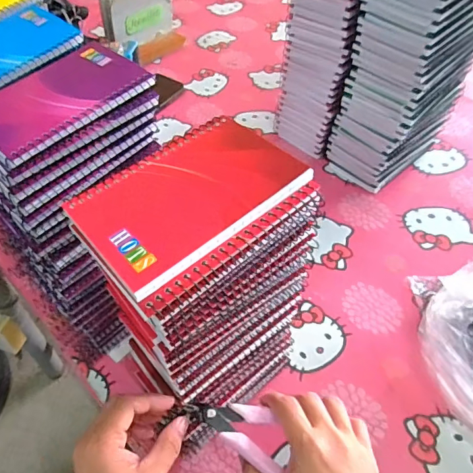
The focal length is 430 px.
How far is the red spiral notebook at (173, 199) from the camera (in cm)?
26.0
